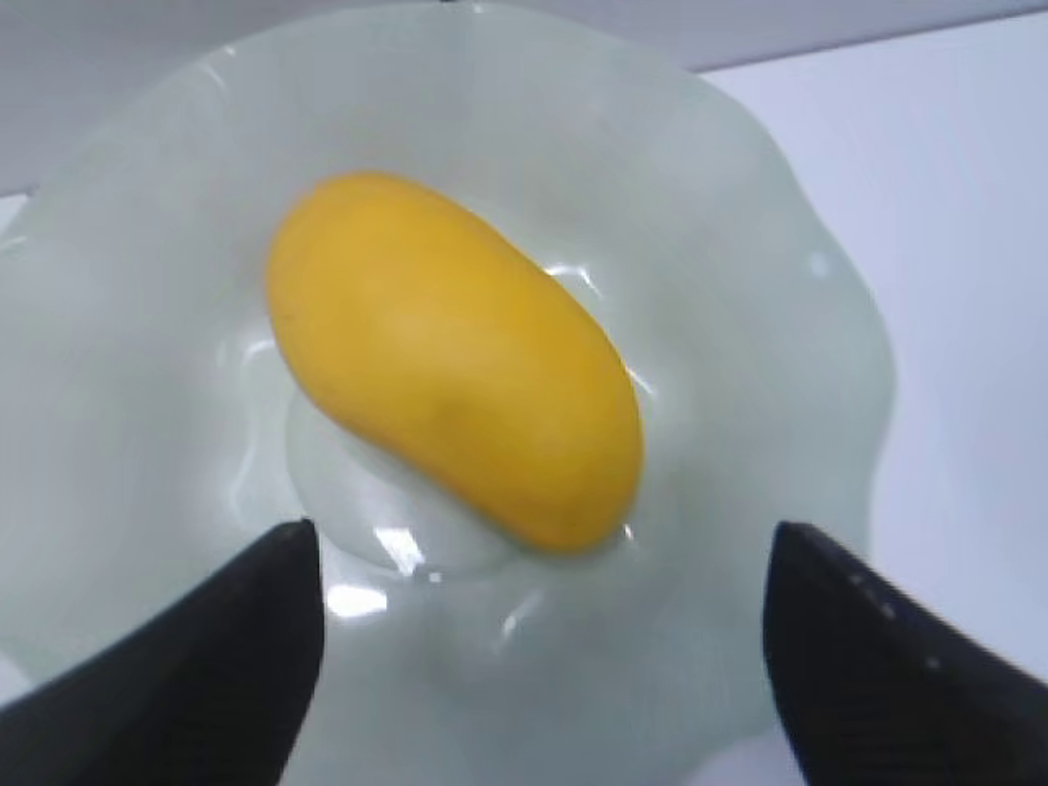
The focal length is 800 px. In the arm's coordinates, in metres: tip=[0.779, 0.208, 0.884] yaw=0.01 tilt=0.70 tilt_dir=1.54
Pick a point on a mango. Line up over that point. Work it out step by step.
Mango: pixel (434, 343)
Where the gripper would land: (524, 603)
Error right in the image ≈ -0.022 m
Error up in the image ≈ 0.054 m
Image right, in the arm's axes = (cos(yaw), sin(yaw)) = (cos(0.01), sin(0.01)) = (1.000, 0.010)
Image up, in the arm's axes = (-sin(yaw), cos(yaw)) = (-0.010, 1.000)
Move = error right × image right + error up × image up = -0.022 × (1.000, 0.010) + 0.054 × (-0.010, 1.000) = (-0.023, 0.054) m
Goal = tip + move = (0.779, 0.208) + (-0.023, 0.054) = (0.756, 0.262) m
Distance to move = √((-0.023)² + 0.054²) = 0.059 m
Lined up to begin with (within 0.02 m)? 0.059 ≥ 0.02, so no
